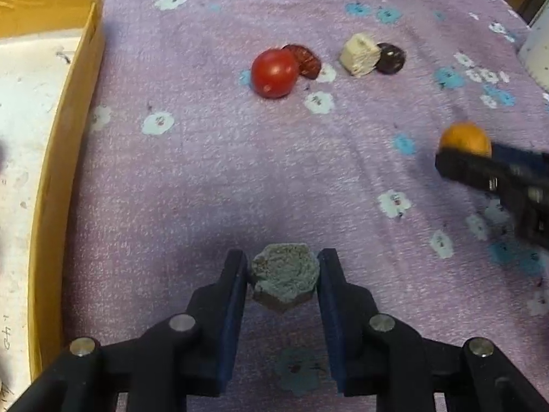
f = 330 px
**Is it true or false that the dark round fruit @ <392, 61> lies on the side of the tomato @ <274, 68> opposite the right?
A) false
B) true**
A) false

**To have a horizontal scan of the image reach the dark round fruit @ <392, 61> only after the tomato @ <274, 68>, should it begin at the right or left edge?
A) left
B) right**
A) left

